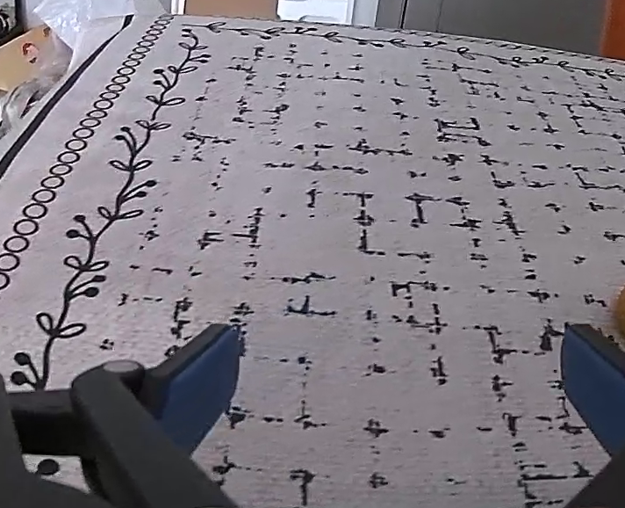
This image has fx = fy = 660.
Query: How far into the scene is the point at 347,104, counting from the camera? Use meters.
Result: 0.358
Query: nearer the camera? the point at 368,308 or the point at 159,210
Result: point at 368,308
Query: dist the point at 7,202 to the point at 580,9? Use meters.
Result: 1.679
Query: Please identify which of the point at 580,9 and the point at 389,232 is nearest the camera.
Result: point at 389,232
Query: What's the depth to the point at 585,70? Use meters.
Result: 0.438
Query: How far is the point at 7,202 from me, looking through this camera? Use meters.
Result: 0.265
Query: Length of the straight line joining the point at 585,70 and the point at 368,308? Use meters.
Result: 0.312
